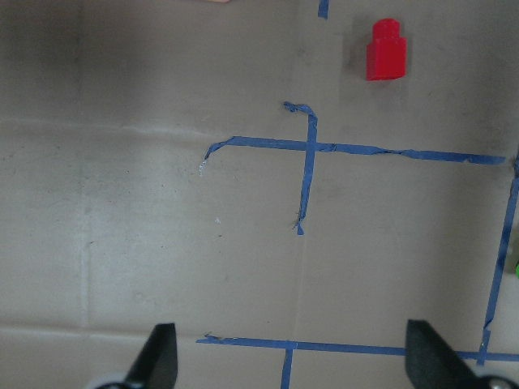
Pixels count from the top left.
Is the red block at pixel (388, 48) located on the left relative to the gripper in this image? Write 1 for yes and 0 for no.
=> 0
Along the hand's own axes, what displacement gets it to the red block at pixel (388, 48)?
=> right 0.114 m; up 0.179 m; forward 0.237 m
